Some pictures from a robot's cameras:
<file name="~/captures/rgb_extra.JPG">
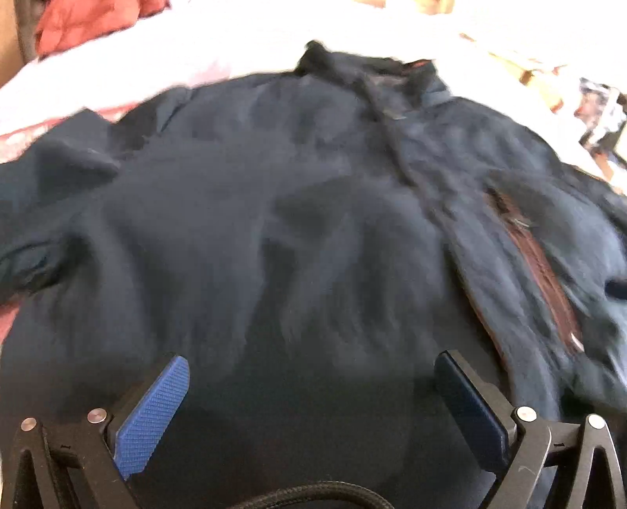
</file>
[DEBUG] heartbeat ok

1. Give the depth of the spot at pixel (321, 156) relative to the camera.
15.0 cm
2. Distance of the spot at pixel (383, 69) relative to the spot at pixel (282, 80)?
16.6 cm
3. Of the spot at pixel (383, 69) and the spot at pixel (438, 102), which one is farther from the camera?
the spot at pixel (383, 69)
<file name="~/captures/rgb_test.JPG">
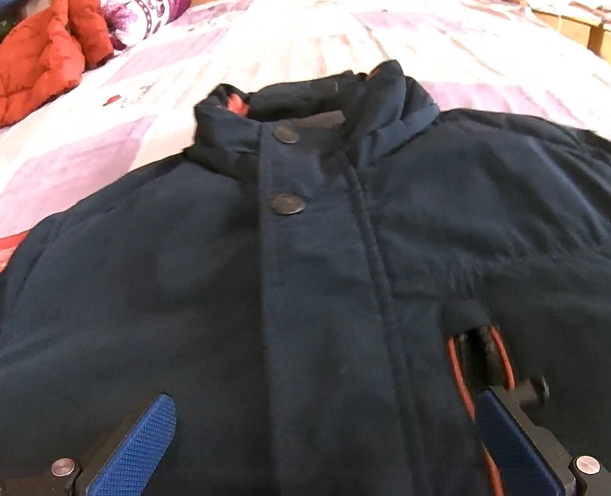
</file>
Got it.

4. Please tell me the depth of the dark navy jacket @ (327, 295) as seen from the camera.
14.0 cm
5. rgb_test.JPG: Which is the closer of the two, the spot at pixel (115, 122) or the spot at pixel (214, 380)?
the spot at pixel (214, 380)
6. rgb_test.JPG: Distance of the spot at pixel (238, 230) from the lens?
17.4 cm
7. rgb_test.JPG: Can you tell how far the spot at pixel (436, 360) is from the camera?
11.9 cm
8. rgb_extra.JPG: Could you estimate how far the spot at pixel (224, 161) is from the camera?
14.2 cm
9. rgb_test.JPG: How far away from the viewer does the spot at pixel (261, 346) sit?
13.3 cm
